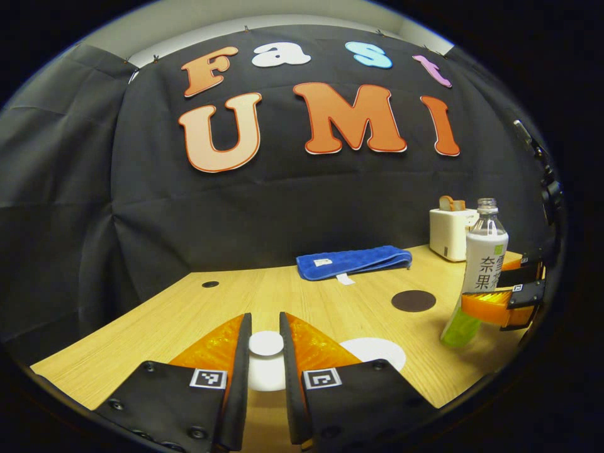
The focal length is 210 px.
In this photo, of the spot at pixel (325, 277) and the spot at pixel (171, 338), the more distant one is the spot at pixel (325, 277).
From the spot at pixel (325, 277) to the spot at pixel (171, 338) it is 440 mm.
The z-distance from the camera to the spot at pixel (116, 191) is 512 mm.
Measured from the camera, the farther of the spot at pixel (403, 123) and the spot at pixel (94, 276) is the spot at pixel (403, 123).
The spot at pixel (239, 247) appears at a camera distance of 696 mm.
